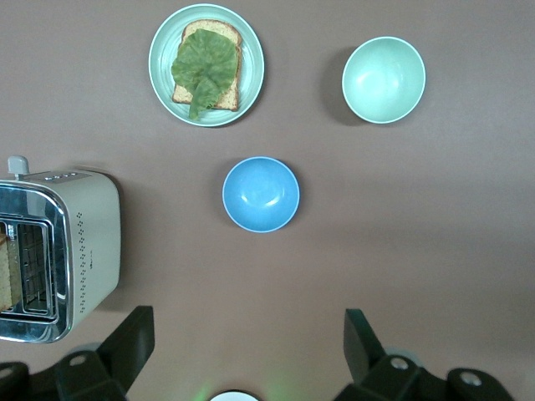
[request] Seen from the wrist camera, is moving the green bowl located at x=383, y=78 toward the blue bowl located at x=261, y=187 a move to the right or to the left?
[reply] Left
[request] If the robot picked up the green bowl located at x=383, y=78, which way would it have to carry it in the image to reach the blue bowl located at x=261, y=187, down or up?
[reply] Down
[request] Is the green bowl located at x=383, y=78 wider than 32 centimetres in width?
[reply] No
